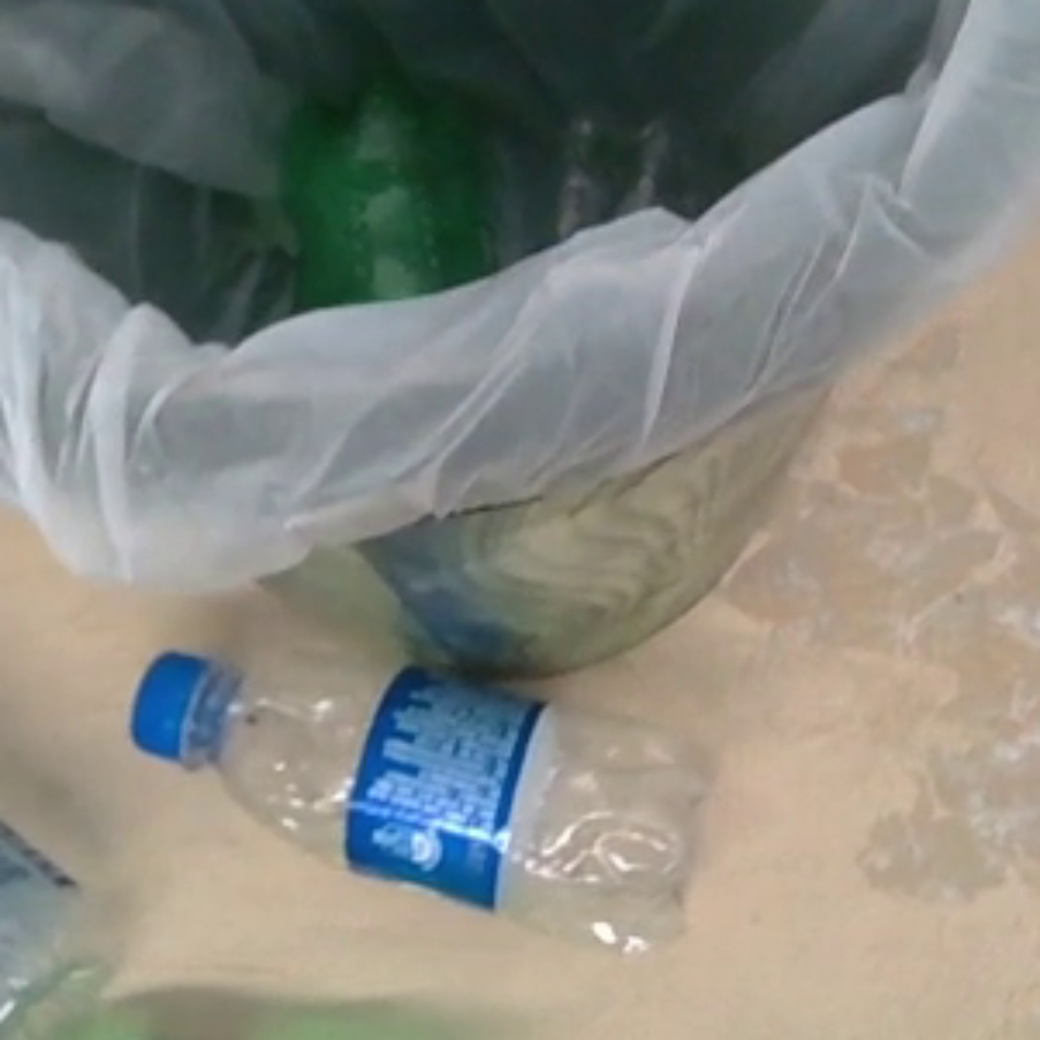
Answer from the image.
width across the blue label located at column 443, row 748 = 4.0 cm.
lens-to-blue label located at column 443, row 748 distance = 34.7 cm.
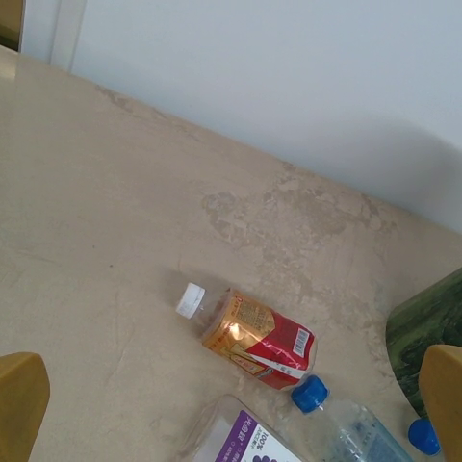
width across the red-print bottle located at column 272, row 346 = 5.7 cm.
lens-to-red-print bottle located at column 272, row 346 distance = 32.5 cm.
